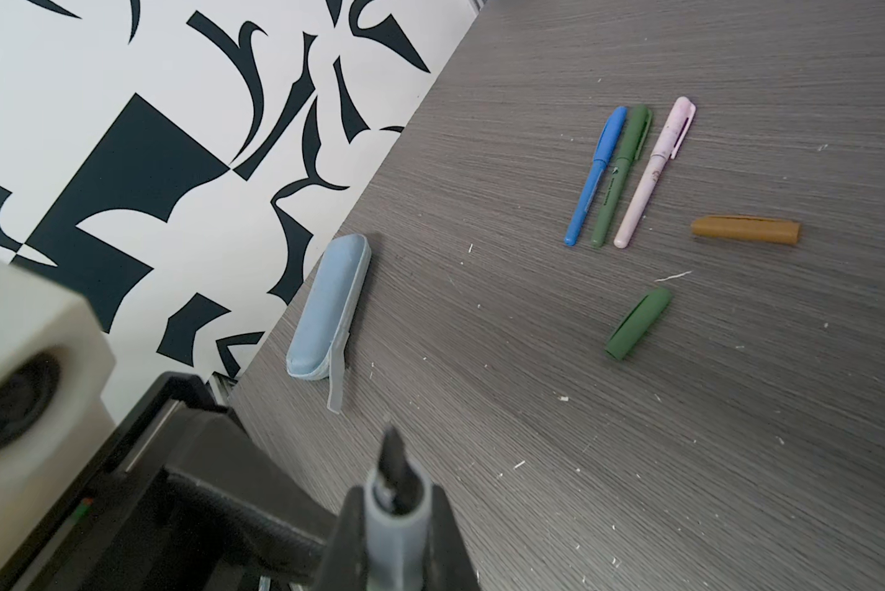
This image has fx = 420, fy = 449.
In the camera's frame, moving the mustard cap at (745, 228) to where the loose green cap at (639, 321) is takes 62 millimetres to the left, 62 millimetres down and 17 millimetres forward.
If the pale blue pencil case at (329, 306) were picked up and set down at the mustard cap at (745, 228), it would have traveled across the image to the right.
Pushing the mustard cap at (745, 228) to the pale blue pencil case at (329, 306) moves it, in depth from the camera, farther
